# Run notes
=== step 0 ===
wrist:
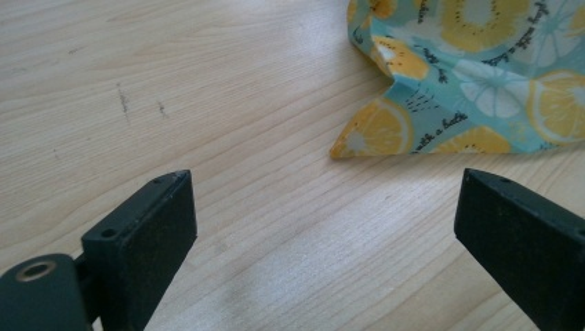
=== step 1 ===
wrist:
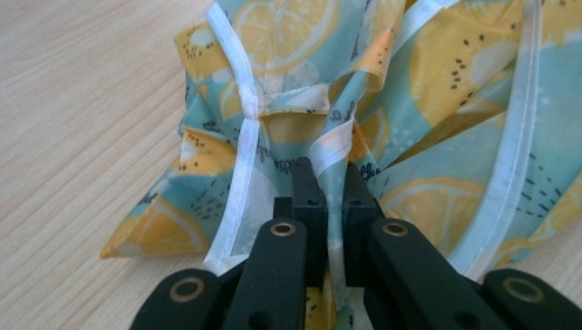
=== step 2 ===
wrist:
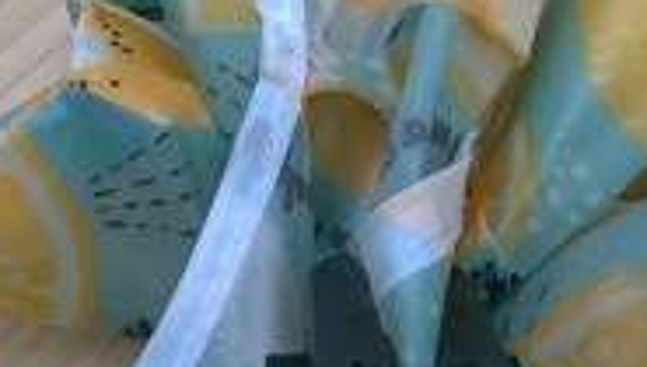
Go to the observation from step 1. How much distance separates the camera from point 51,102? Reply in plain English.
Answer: It's roughly 17.9 cm from the lens.
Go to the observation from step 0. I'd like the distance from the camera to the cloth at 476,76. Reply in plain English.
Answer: Its depth is about 15.8 cm.
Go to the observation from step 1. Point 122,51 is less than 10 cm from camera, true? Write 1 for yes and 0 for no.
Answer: 0
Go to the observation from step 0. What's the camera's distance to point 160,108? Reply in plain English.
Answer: Point 160,108 sits about 19.1 cm away.
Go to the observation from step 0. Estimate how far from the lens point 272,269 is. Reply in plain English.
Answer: Looks like 13.5 cm.
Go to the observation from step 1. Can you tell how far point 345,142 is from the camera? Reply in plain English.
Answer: Roughly 9.2 cm.
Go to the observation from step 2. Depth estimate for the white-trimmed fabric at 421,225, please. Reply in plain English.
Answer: About 9.3 cm.
